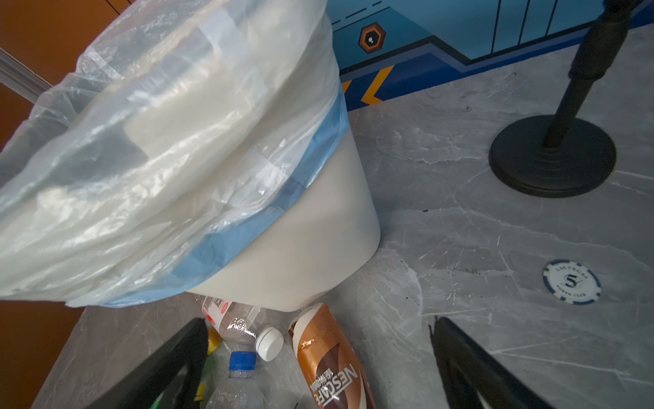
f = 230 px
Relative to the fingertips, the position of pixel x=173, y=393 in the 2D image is lower.
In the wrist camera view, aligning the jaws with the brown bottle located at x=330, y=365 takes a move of 1.3 cm to the right and 15.2 cm down.
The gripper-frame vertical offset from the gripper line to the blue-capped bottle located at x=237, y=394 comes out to 26.0 cm down.
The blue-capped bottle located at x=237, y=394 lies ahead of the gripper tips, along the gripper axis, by 9.9 cm.
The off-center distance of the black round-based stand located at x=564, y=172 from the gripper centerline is 28.4 cm to the right.
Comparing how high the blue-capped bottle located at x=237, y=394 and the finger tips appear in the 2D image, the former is lower.
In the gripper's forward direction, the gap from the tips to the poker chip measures 10.2 cm.
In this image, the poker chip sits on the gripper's right.
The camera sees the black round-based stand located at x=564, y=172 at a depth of 26.2 cm.
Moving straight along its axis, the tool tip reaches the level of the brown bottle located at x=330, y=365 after 7.1 cm.
